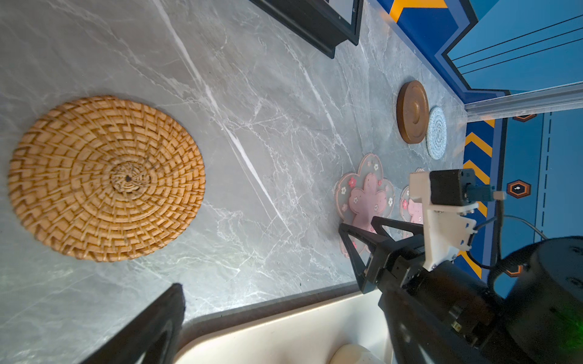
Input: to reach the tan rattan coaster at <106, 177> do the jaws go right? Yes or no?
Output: No.
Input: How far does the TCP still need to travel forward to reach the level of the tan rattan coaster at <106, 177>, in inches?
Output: About 2.6 inches along the axis.
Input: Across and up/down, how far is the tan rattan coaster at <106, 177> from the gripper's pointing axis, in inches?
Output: You'd move 4.8 inches to the left and 1.0 inches up.
